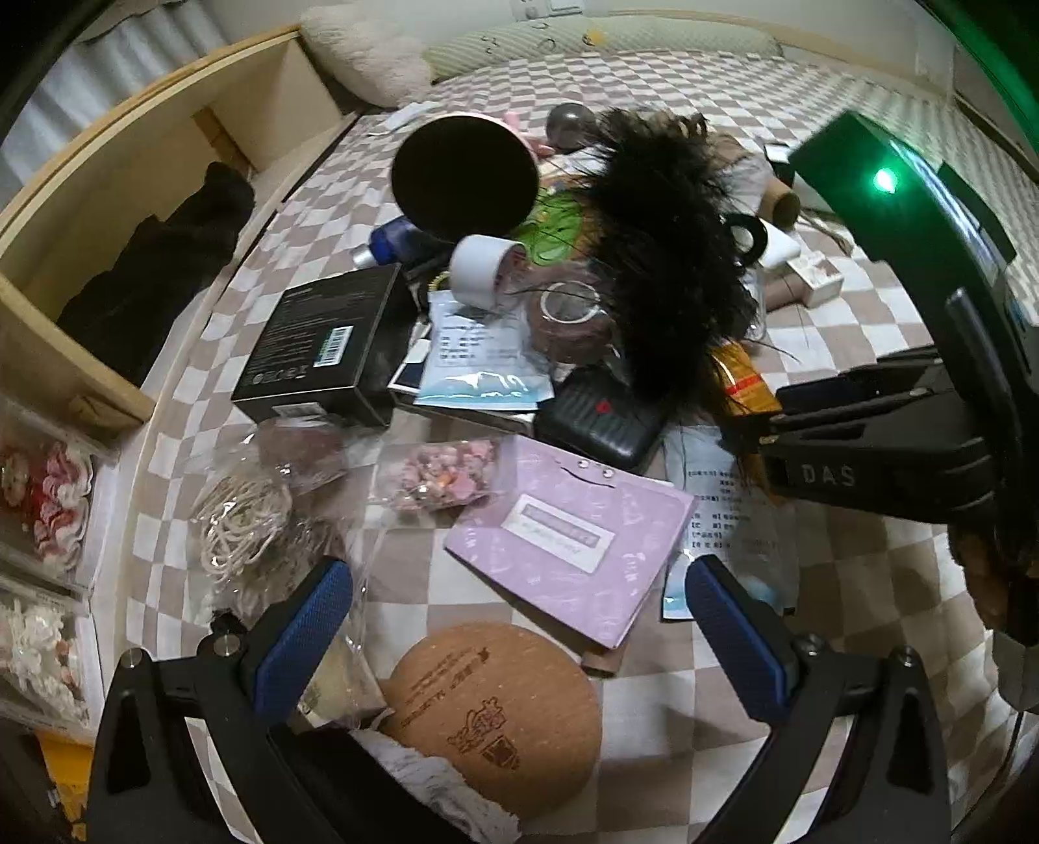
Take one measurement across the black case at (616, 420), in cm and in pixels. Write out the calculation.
True span ≈ 5.4 cm
Edge pixels: (554, 397), (660, 437)
Span in pixels = sqrt((660 - 554)^2 + (437 - 397)^2) = 113 px
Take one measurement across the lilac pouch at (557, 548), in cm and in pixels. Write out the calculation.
True span ≈ 6.5 cm
Edge pixels: (528, 600), (605, 465)
Span in pixels = sqrt((605 - 528)^2 + (600 - 465)^2) = 155 px
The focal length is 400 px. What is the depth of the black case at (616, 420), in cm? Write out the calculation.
Depth = focal length * true span / span in pixels = 400 * 5.4 / 113 = 19.1 cm
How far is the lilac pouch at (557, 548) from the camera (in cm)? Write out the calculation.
Depth = focal length * true span / span in pixels = 400 * 6.5 / 155 = 16.8 cm
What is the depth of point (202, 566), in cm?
15.8
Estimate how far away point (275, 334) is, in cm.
22.1
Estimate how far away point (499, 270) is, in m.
0.20
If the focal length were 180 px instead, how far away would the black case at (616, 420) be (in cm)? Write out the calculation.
Depth = focal length * true span / span in pixels = 180 * 5.4 / 113 = 8.6 cm
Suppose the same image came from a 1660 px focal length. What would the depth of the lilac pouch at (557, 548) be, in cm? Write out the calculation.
Depth = focal length * true span / span in pixels = 1660 * 6.5 / 155 = 69.6 cm
